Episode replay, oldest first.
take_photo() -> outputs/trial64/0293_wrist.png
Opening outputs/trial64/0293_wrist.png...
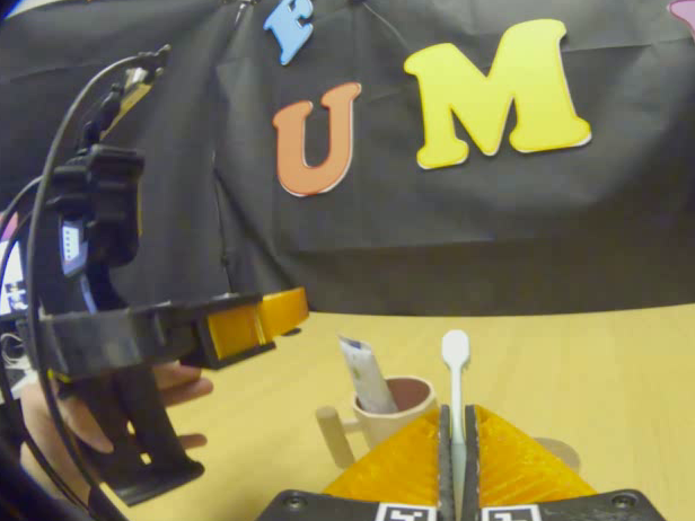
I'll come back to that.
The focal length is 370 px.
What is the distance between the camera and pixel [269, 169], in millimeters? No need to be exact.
1030
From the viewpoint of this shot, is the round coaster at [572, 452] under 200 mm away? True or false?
False
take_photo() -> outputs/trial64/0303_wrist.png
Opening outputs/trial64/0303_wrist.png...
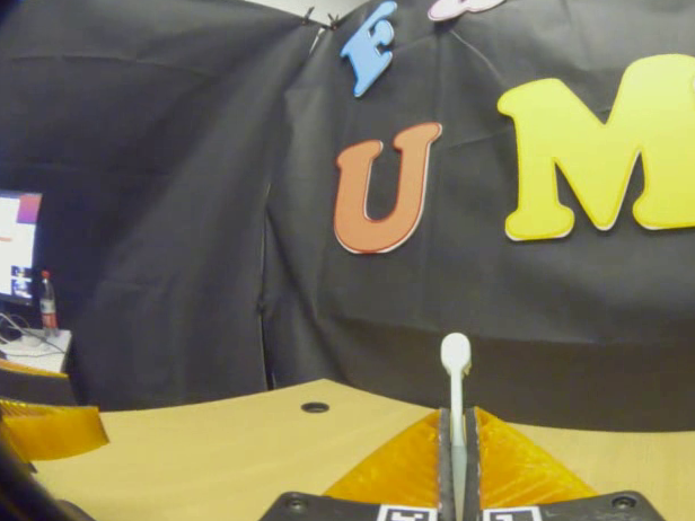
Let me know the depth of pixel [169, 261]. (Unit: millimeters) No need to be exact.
986
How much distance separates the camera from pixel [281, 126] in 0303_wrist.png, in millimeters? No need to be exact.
1143
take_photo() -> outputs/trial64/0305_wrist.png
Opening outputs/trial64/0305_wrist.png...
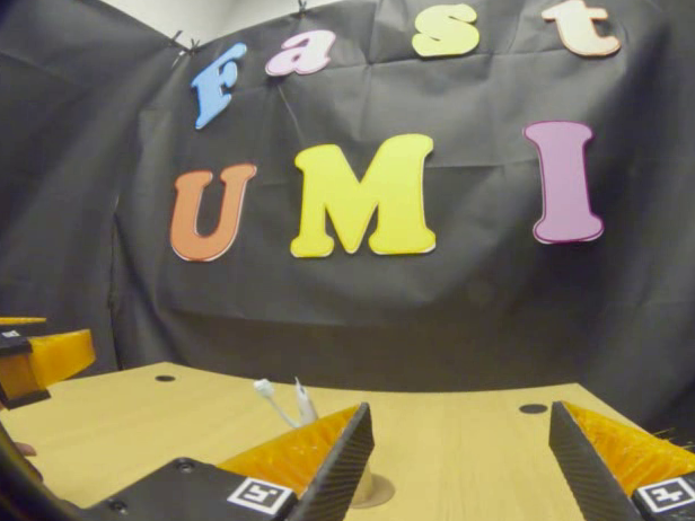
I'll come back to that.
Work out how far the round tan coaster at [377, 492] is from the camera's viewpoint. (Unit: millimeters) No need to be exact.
361
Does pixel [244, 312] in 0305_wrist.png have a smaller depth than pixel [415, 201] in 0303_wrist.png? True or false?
False
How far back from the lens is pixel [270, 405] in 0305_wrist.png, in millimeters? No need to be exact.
707
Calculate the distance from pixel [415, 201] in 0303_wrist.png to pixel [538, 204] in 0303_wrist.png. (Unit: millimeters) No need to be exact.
253
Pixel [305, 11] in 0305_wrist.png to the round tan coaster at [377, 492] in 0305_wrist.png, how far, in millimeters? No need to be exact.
1517
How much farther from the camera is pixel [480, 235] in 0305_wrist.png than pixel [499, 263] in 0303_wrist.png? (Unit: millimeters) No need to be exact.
183
